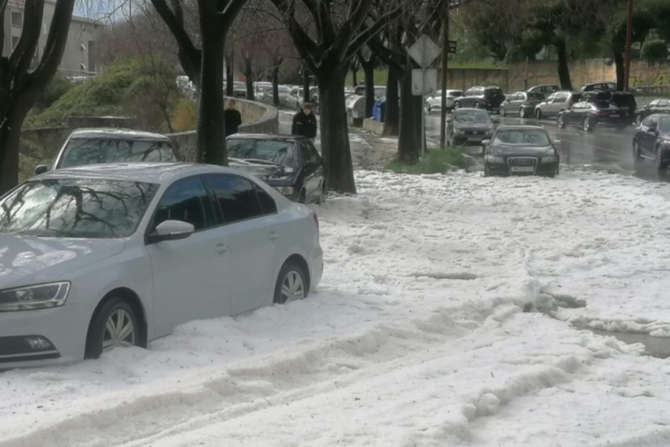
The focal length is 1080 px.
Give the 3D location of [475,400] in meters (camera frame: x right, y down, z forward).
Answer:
(0.94, 1.18, 7.21)

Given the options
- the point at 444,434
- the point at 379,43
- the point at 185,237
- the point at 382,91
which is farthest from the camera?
the point at 382,91

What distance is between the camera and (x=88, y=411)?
6469mm

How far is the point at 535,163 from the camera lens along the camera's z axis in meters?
27.0

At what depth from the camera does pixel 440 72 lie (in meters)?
73.8

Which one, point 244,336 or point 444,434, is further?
point 244,336

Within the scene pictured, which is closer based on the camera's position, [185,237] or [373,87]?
[185,237]

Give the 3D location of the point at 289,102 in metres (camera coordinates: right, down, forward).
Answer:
(-3.29, -8.76, 78.25)

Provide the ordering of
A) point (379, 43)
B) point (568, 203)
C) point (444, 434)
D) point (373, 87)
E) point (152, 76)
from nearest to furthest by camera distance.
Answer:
point (444, 434) → point (568, 203) → point (379, 43) → point (152, 76) → point (373, 87)

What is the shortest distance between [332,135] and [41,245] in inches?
583

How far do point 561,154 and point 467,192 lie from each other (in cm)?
1396

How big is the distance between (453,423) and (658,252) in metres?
8.84

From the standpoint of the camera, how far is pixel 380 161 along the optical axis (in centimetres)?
3288

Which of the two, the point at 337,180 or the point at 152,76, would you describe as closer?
the point at 337,180

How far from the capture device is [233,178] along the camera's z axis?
32.1 feet

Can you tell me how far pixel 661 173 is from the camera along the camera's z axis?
1125 inches

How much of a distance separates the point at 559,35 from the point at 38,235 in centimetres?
6359

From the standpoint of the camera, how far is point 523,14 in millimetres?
35781

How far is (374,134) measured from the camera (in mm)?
48531

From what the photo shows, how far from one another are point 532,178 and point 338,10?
684 centimetres

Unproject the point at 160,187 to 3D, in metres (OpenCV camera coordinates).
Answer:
(-1.42, -0.29, 8.79)

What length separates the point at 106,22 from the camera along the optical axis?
1794 cm

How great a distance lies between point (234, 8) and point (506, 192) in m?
9.37
